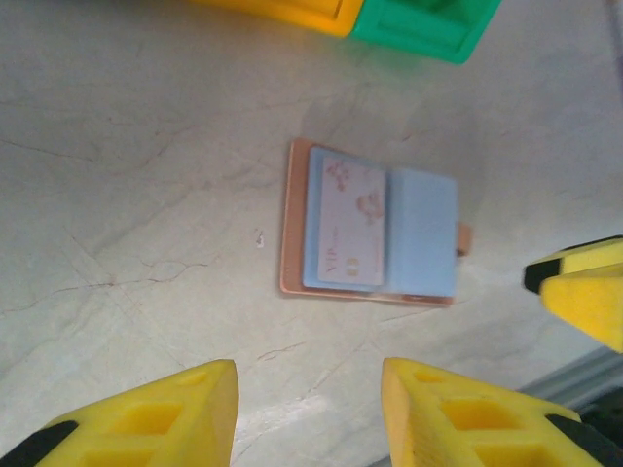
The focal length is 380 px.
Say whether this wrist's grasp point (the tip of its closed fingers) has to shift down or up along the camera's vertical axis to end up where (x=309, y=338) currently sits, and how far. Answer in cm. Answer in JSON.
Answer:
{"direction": "down", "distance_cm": 3.3}

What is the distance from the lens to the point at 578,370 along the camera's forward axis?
1.321 feet

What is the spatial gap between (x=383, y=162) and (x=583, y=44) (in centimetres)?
41.2

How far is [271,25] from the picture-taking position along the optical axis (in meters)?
0.270

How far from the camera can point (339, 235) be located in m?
0.261

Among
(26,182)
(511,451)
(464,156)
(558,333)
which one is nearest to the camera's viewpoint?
(511,451)

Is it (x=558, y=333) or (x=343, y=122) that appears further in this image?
(x=558, y=333)

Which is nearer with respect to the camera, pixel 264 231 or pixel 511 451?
pixel 511 451

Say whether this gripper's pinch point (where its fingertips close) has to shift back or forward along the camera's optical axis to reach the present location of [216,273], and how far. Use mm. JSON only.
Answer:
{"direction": "forward", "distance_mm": 136}

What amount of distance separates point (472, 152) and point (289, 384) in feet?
0.881

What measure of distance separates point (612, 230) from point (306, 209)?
1.462 ft

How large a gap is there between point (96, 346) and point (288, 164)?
157mm

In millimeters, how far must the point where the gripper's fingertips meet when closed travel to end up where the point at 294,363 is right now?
161

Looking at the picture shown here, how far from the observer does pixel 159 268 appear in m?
0.214

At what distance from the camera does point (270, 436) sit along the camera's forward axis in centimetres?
23.2

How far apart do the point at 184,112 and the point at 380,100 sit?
6.27 inches

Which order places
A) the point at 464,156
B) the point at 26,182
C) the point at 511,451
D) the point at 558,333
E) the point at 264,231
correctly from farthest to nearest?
1. the point at 558,333
2. the point at 464,156
3. the point at 264,231
4. the point at 26,182
5. the point at 511,451

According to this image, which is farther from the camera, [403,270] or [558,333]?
[558,333]

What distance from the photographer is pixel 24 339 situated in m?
0.181

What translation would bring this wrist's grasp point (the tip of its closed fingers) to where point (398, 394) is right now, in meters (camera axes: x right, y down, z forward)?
(0.018, -0.002, -0.014)

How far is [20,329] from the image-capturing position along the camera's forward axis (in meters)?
0.181

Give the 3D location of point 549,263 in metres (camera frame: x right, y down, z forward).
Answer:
(0.147, 0.017, 0.229)

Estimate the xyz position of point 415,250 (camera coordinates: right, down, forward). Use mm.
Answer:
(83, 12, 290)

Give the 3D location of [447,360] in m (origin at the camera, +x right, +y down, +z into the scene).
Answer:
(0.116, 0.103, 0.311)

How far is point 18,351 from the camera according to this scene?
0.179 meters

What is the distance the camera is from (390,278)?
0.281 metres

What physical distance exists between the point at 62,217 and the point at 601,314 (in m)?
0.258
